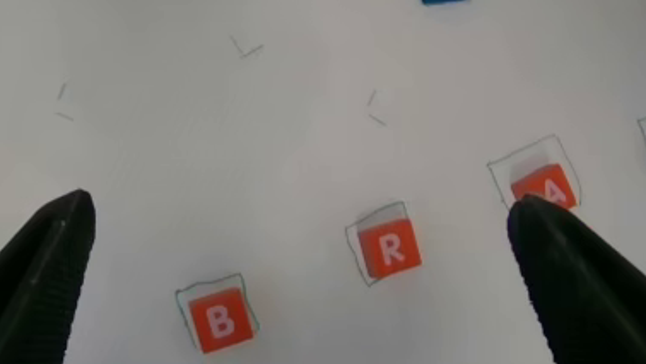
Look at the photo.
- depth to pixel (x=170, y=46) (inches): 13
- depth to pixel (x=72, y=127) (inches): 12
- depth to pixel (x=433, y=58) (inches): 15
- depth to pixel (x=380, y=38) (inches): 14
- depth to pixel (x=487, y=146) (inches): 15
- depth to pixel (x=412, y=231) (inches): 13
